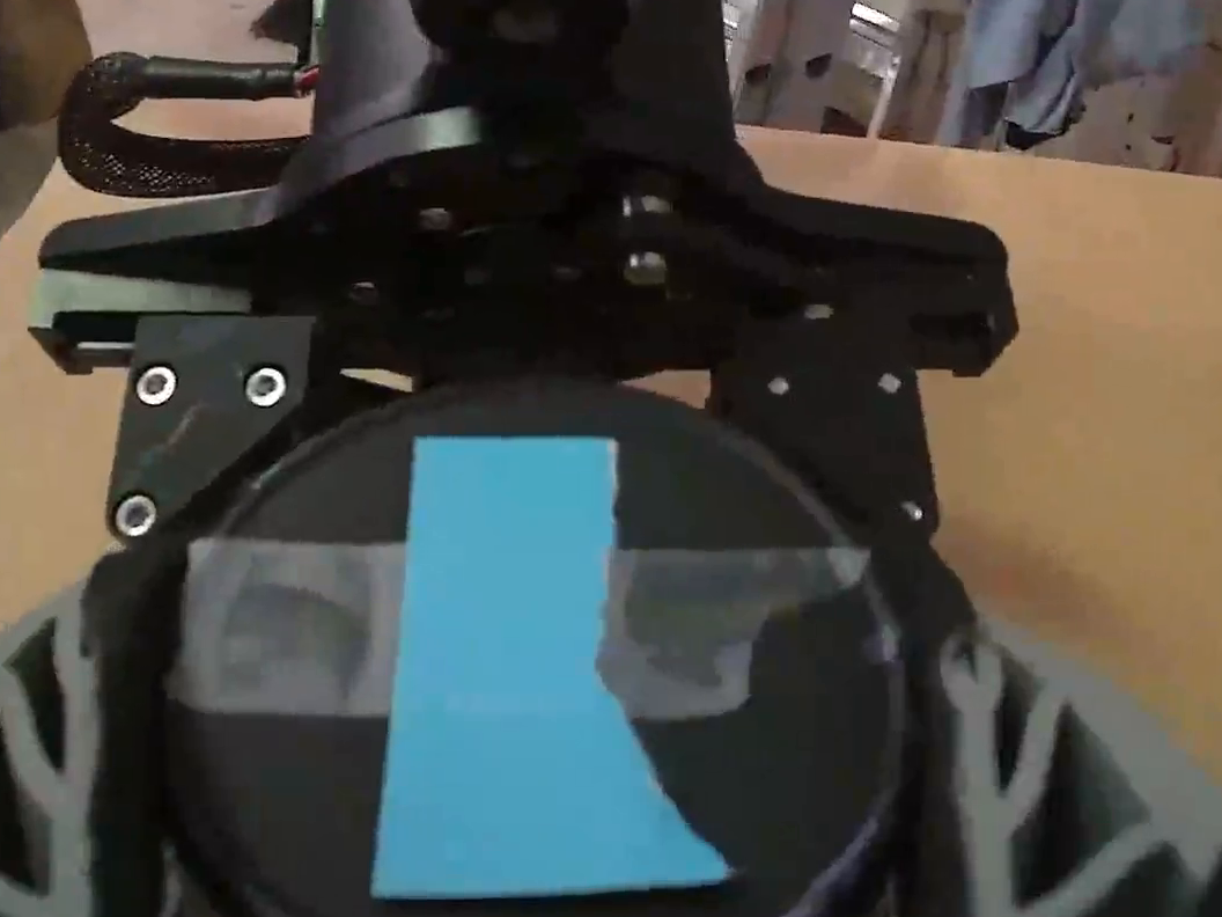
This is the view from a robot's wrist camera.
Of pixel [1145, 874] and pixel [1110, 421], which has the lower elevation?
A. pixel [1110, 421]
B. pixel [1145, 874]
A
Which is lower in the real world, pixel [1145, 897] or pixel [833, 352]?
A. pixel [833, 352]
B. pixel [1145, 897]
A
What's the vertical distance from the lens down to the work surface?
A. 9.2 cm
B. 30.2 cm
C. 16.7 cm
C
